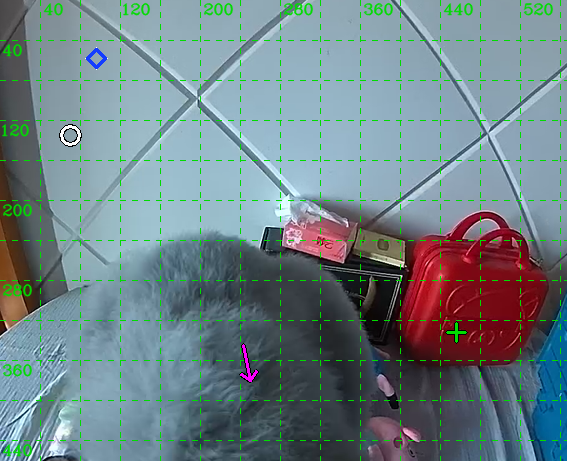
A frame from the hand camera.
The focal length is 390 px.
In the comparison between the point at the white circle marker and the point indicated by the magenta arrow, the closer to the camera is the point indicated by the magenta arrow.
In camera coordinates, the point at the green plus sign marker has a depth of 0.66 metres.
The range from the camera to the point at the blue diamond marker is 0.65 metres.
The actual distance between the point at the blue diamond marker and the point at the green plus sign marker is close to 0.86 metres.
